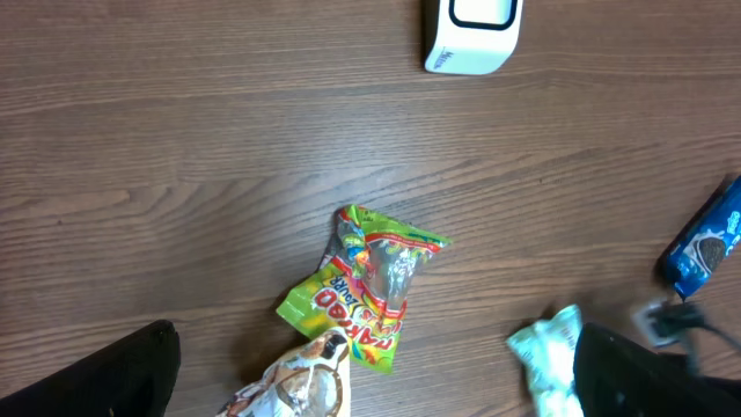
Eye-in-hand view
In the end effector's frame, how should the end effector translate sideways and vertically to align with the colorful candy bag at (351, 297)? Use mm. 21 millimeters to the left / 166 millimeters down
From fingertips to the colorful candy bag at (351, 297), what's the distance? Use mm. 278 millimeters
